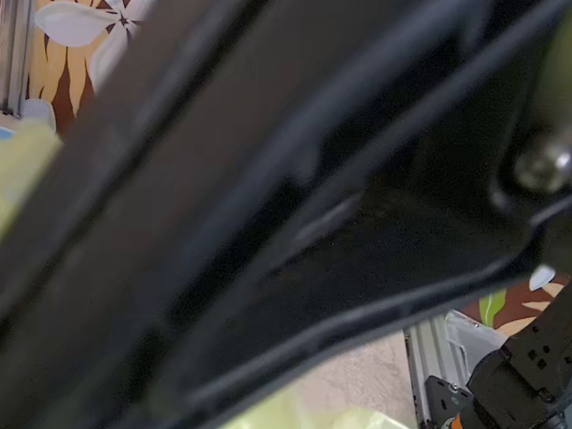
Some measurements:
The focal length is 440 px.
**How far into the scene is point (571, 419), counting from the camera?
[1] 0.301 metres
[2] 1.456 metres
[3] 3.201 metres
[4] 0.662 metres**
[4] 0.662 metres

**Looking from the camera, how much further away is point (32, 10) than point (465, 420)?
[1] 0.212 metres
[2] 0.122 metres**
[1] 0.212 metres

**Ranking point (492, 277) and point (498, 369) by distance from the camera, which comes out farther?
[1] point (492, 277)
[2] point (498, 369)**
[2] point (498, 369)

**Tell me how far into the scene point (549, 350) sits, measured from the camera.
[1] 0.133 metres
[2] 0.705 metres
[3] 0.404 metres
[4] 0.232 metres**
[3] 0.404 metres

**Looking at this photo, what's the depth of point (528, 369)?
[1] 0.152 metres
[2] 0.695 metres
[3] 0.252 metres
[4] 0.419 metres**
[4] 0.419 metres

